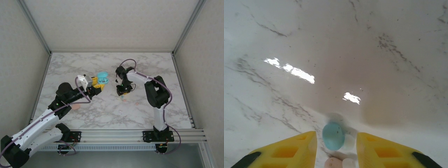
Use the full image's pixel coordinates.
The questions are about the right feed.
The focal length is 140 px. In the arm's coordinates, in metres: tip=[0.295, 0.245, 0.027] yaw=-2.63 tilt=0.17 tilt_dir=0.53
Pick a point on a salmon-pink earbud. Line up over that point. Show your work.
Salmon-pink earbud: pixel (333, 162)
Going straight down, the gripper lands at: (339, 128)
Offset right in the image ≈ -0.006 m
Offset up in the image ≈ -0.040 m
Image right, in the arm's axes = (cos(yaw), sin(yaw)) = (cos(-2.63), sin(-2.63)) = (-0.872, -0.490)
Image up, in the arm's axes = (-sin(yaw), cos(yaw)) = (0.490, -0.872)
Move = offset right * image right + offset up * image up = -0.006 * (-0.872, -0.490) + (-0.040) * (0.490, -0.872) = (-0.014, 0.038) m
Target = tip + move = (0.295, 0.245) + (-0.014, 0.038) = (0.281, 0.283) m
Distance to move = sqrt((-0.014)^2 + 0.038^2) = 0.040 m
Lined up already (within 0.02 m)? 0.040 >= 0.02, so no
